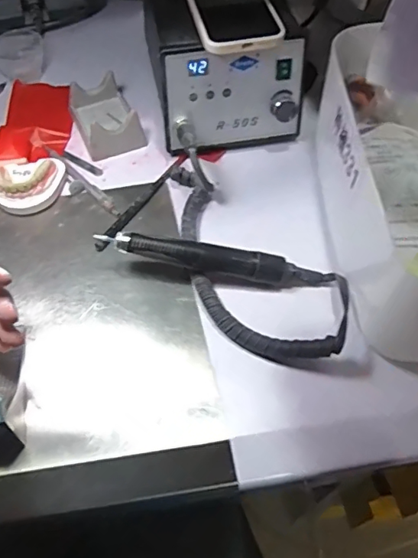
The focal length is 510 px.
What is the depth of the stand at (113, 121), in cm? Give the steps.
Edge pixels: (106, 72), (136, 150)
Actual size ≈ 9.4 cm
Apparent size = √((136 - 106)² + (150 - 72)²) = 84 px
Depth = focal length × actual size / apparent size = 510 × 9.4 / 84 = 57.1 cm
